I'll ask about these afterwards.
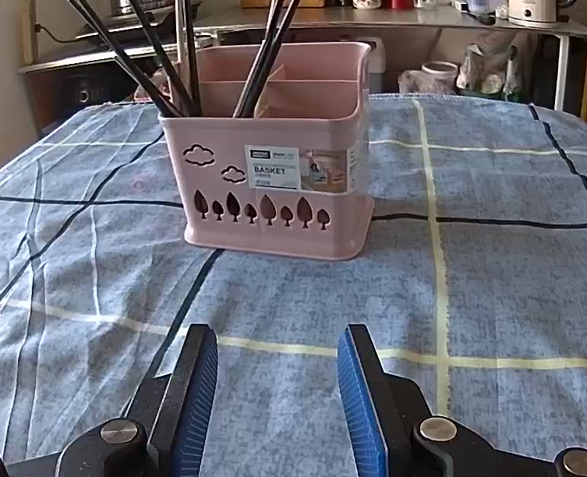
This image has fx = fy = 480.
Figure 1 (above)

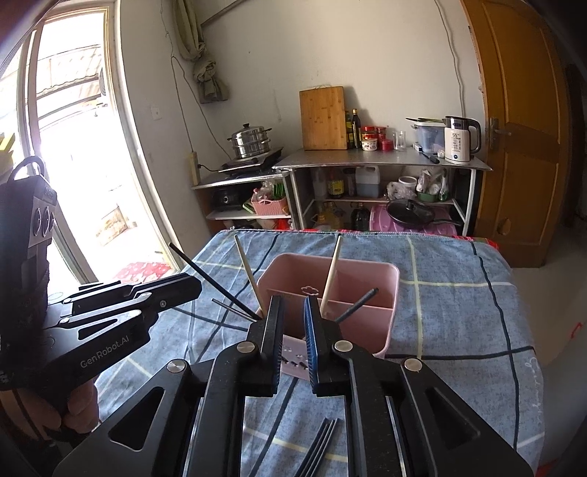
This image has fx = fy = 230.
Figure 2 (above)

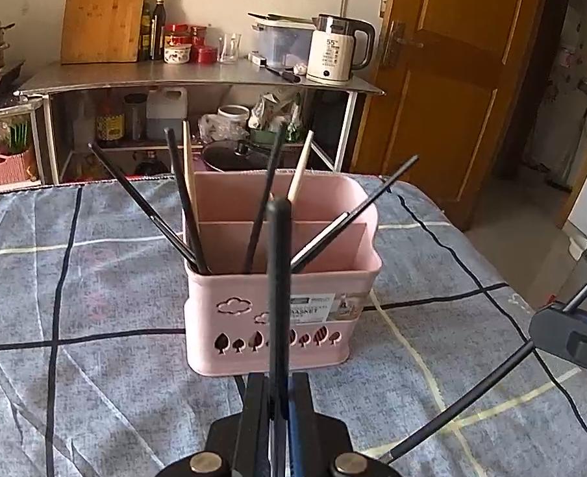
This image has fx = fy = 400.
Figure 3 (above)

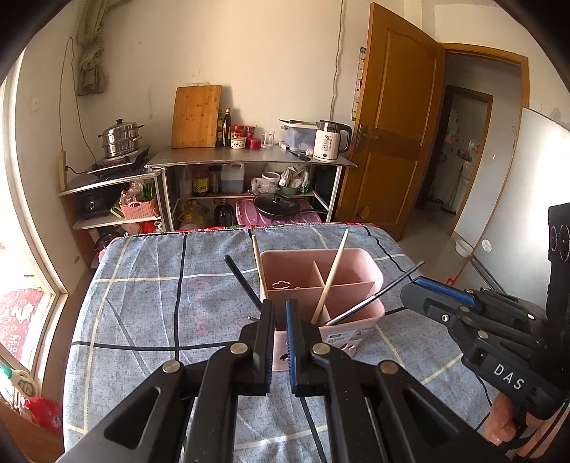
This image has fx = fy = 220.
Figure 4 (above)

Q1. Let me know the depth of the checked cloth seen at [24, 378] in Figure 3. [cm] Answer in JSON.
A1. {"estimate_cm": 27}

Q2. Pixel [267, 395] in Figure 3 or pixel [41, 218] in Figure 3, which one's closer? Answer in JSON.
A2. {"estimate": "pixel [267, 395] in Figure 3"}

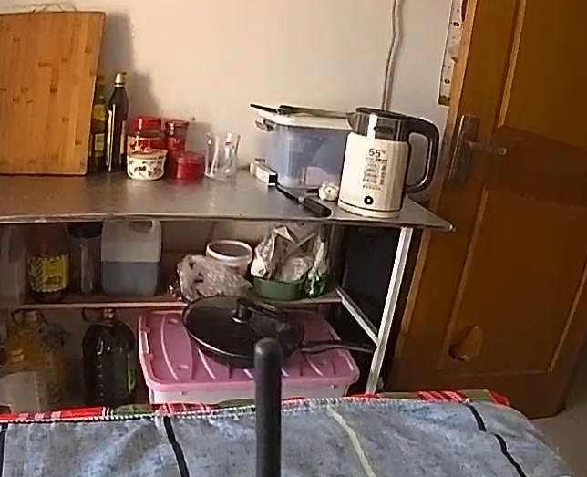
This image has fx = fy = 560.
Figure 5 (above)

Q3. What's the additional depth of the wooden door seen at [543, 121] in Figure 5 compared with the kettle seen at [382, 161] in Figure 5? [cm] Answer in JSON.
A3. {"estimate_cm": 20}

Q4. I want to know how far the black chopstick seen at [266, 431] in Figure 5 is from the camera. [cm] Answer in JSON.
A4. {"estimate_cm": 11}

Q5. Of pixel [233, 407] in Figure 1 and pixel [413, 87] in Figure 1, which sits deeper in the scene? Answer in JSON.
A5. {"estimate": "pixel [413, 87] in Figure 1"}

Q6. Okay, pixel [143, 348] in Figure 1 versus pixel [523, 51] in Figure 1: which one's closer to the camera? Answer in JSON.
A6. {"estimate": "pixel [143, 348] in Figure 1"}

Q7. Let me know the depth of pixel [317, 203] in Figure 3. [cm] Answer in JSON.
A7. {"estimate_cm": 36}

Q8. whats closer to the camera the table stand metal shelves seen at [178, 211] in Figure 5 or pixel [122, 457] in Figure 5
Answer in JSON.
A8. {"estimate": "pixel [122, 457] in Figure 5"}

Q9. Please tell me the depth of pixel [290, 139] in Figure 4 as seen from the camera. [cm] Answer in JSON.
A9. {"estimate_cm": 130}

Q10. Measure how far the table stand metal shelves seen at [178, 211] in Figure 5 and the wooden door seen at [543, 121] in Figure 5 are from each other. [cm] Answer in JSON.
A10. {"estimate_cm": 100}

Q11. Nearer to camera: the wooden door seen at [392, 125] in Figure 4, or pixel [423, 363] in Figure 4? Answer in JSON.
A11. {"estimate": "pixel [423, 363] in Figure 4"}

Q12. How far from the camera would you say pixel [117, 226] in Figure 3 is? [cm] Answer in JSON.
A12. {"estimate_cm": 47}

